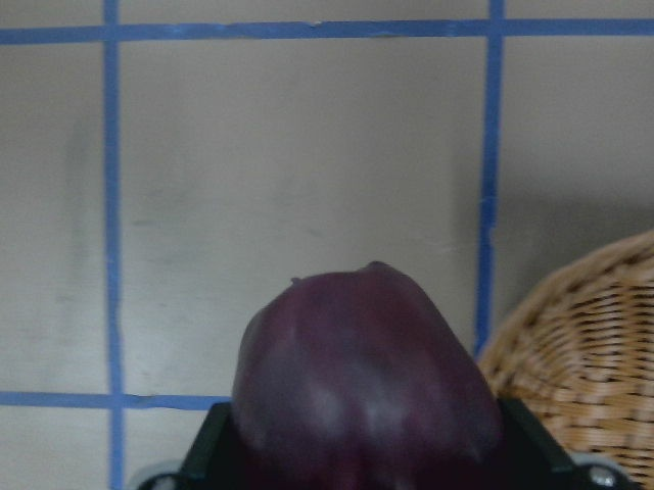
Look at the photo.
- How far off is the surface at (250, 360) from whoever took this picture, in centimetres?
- Roughly 14.2 centimetres from the viewpoint.
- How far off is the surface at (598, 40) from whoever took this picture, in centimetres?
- Roughly 28.2 centimetres from the viewpoint.
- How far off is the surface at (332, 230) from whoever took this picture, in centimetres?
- Roughly 29.9 centimetres from the viewpoint.
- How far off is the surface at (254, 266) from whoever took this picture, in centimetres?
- Roughly 30.3 centimetres from the viewpoint.
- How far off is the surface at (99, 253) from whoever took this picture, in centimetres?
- Roughly 30.7 centimetres from the viewpoint.
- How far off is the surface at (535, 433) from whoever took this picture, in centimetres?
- Roughly 12.4 centimetres from the viewpoint.
